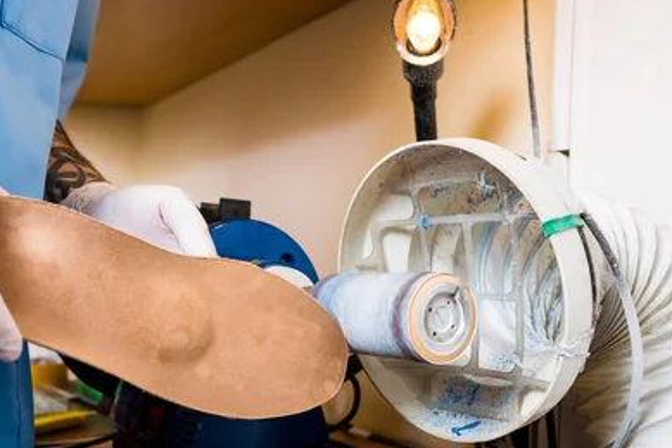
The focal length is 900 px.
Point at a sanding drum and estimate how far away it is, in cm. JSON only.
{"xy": [401, 313], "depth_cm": 50.6}
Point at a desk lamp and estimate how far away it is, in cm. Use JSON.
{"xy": [424, 45], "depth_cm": 69.6}
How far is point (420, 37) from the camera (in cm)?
69.6
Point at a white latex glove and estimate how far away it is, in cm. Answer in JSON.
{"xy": [147, 215], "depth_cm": 63.2}
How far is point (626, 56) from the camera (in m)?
0.658
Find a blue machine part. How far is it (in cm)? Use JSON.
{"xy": [218, 438], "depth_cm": 65.1}
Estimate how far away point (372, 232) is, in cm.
65.0
